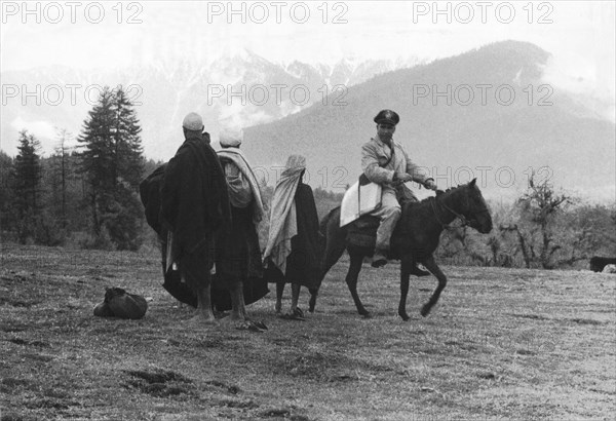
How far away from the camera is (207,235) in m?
11.7

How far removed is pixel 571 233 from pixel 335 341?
126 ft

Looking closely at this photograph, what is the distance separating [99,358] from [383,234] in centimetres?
493

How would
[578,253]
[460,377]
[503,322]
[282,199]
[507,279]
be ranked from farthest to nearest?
[578,253] → [507,279] → [503,322] → [282,199] → [460,377]

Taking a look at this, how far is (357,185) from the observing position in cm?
1356

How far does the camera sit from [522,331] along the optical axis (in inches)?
596

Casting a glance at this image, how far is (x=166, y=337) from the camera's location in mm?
11117

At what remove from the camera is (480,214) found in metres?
12.5

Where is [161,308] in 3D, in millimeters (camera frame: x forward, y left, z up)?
(13805, 2222, -1489)

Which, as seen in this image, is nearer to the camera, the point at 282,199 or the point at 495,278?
the point at 282,199

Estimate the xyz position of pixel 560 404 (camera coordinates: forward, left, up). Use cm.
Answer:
(1078, -299, -230)

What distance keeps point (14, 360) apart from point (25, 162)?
50.2 m

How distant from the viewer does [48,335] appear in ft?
35.6

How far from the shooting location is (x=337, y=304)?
17.0m

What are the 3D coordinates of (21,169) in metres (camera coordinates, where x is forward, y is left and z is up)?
(56.41, 17.80, 2.52)

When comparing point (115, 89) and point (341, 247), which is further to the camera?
point (115, 89)

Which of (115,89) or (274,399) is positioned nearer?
(274,399)

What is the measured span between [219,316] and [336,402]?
11.2ft

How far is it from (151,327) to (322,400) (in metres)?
3.09

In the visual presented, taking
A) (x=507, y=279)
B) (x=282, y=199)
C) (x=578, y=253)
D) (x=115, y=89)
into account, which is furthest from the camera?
(x=115, y=89)

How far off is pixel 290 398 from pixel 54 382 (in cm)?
241

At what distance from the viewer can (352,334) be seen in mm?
12812

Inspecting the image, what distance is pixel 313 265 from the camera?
13.4 metres
